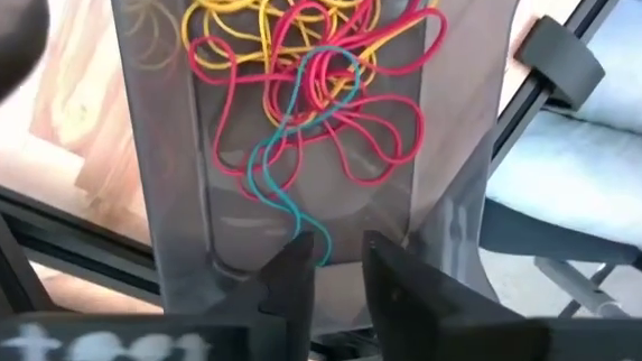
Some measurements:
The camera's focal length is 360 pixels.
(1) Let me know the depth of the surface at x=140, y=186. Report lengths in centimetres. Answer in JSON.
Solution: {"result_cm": 18.5}
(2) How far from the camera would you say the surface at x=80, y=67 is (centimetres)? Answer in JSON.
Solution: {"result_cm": 16.2}
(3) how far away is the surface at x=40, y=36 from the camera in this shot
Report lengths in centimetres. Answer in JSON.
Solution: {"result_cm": 15.5}
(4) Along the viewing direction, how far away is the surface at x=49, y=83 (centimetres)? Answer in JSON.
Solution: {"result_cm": 16.1}
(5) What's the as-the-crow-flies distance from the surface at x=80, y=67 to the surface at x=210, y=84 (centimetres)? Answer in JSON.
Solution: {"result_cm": 5.8}
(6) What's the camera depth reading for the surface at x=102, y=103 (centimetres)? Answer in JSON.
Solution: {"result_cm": 16.9}
